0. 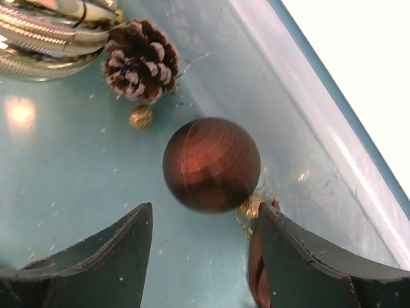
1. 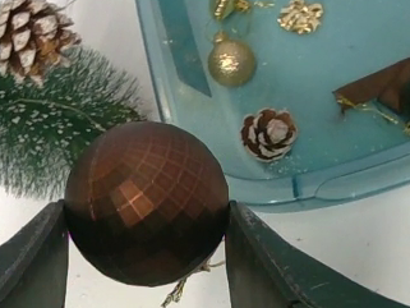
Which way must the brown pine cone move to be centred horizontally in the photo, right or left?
left
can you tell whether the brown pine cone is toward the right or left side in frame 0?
left
